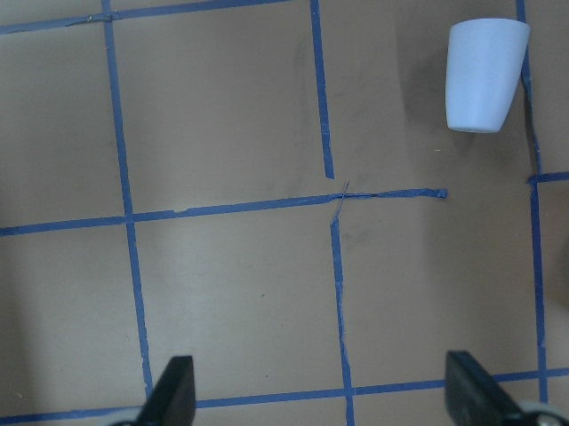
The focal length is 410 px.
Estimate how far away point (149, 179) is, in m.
0.496
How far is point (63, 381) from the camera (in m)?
0.514
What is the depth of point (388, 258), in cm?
49.9
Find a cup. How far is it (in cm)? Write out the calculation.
Location: (486, 48)
Endpoints: (479, 132), (491, 19)
Size in the image = sqrt((491 - 479)^2 + (132 - 19)^2) = 114 px
Physical size ≈ 11.2 cm
Distance = focal length * physical size / size in the image = 410 * 11.2 / 114 = 40.3 cm
